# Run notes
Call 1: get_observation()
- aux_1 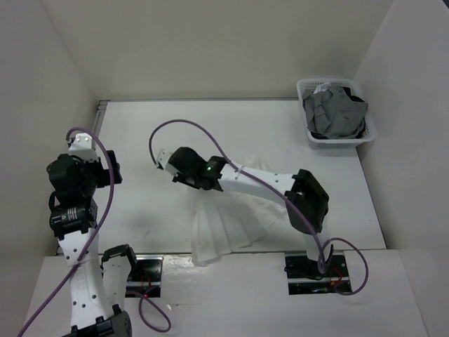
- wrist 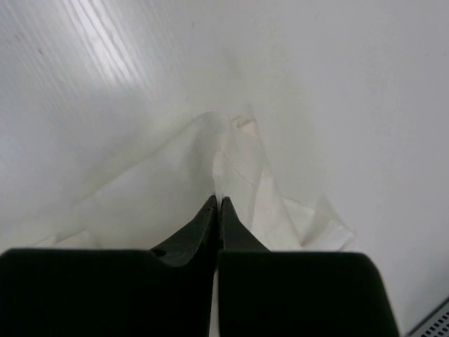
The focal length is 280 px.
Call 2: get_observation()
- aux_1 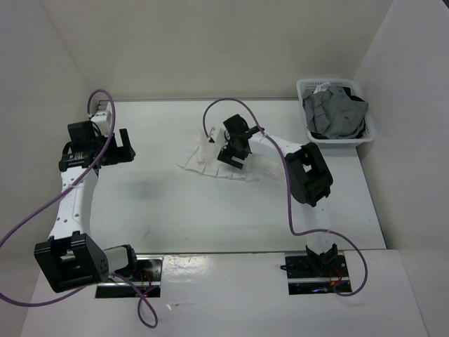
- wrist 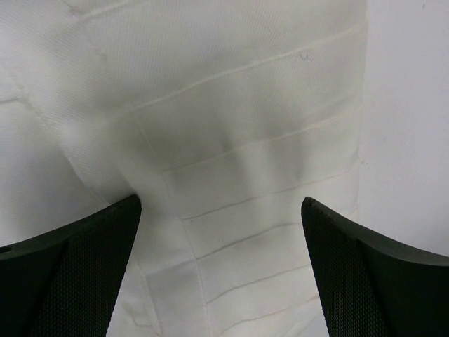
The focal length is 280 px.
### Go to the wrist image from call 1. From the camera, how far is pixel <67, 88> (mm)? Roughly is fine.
about 207 millimeters

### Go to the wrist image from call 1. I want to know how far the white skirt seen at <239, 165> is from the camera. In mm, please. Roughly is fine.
about 274 millimeters

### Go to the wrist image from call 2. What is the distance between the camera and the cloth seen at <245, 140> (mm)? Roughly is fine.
about 161 millimeters

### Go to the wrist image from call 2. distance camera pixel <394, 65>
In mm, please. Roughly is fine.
about 174 millimeters

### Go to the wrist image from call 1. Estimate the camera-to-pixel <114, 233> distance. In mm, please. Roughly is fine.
about 243 millimeters

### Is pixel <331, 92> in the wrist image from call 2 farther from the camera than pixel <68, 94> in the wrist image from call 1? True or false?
false

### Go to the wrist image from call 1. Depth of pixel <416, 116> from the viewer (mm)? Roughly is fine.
about 359 millimeters

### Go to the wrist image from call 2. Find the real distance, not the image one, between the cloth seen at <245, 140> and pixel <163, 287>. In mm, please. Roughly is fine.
about 118 millimeters

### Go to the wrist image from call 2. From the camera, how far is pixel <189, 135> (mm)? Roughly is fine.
about 147 millimeters

